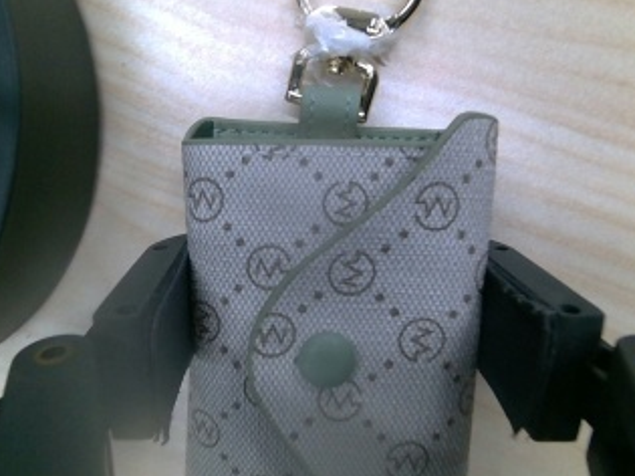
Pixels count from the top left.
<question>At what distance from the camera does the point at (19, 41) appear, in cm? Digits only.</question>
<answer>7.7</answer>
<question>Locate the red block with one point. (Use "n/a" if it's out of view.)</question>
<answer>n/a</answer>
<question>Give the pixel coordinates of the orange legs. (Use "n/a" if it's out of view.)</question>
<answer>n/a</answer>
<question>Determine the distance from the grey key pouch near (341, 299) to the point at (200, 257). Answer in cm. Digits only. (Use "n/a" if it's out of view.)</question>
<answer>2.6</answer>
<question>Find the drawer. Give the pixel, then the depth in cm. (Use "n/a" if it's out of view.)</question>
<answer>n/a</answer>
